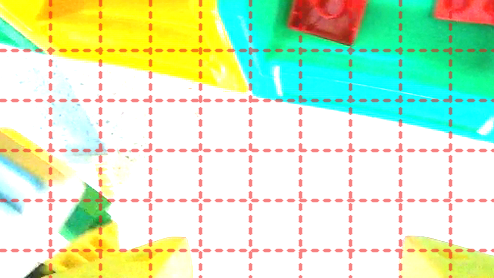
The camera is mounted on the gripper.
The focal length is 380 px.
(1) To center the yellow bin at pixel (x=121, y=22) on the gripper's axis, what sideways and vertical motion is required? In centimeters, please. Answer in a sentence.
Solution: For a straight-on approach to the yellow bin at pixel (x=121, y=22), shift the end effector 9.1 centimeters left and 2.6 centimeters up.
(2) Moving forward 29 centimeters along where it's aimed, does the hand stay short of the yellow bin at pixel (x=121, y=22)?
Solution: no
